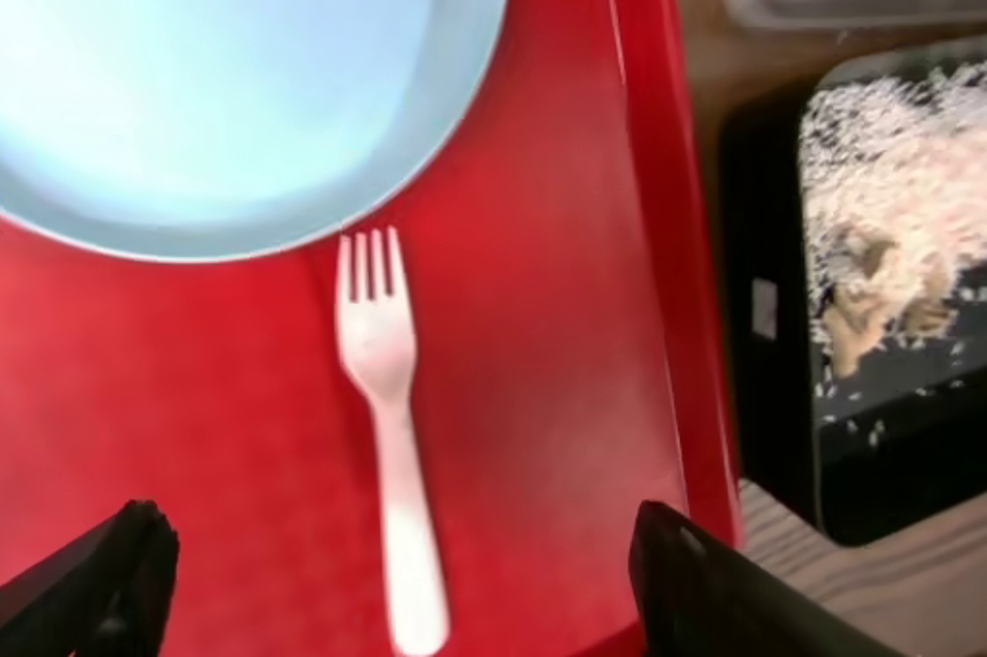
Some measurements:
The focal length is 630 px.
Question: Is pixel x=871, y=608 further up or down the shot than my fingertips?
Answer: Down

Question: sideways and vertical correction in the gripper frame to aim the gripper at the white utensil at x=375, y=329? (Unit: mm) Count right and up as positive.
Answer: (-9, -22)

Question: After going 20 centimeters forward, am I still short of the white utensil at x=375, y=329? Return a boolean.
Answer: False

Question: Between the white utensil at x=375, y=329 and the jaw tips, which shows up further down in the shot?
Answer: The jaw tips

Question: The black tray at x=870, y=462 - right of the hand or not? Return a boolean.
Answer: True

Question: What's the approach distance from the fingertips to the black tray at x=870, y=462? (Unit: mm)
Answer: 157

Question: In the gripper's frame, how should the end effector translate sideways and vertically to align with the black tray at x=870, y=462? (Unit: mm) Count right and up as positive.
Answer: (218, -117)

